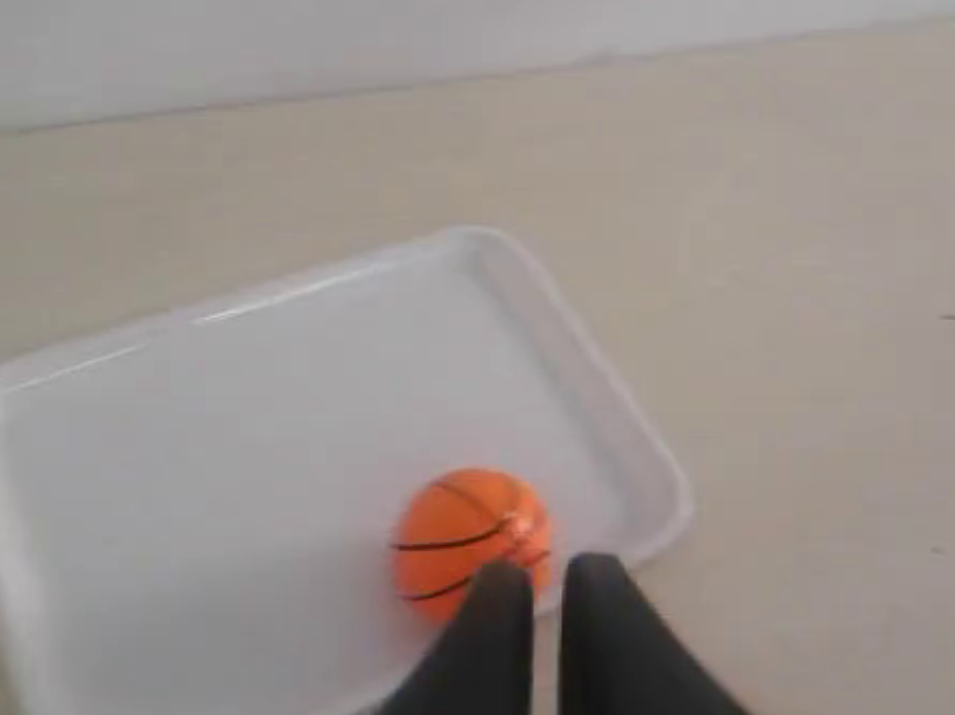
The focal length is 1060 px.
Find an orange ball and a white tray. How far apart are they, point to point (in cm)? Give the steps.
Orange ball: at (472, 517), depth ≈ 38.0 cm
White tray: at (184, 480), depth ≈ 42.9 cm
Gap across the image ≈ 11.9 cm
Depth gap = 42.9 − 38.0 = 4.9 cm
Straight-line distance = √(gap across the image² + depth gap²) = √(11.9² + 4.9²) = 12.9 cm
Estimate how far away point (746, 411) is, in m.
0.501
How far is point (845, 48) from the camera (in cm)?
69.0
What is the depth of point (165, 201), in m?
0.517
